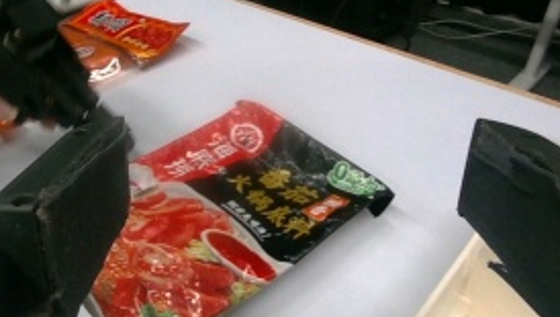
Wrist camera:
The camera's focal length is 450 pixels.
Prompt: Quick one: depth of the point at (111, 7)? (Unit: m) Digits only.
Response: 0.590

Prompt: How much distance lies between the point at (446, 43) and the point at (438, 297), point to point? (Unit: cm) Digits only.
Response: 188.2

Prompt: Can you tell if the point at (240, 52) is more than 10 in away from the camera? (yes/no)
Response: Yes

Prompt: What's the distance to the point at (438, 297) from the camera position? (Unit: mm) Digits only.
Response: 223

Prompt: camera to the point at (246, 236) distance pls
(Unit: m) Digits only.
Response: 0.280

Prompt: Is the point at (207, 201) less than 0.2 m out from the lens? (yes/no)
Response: No

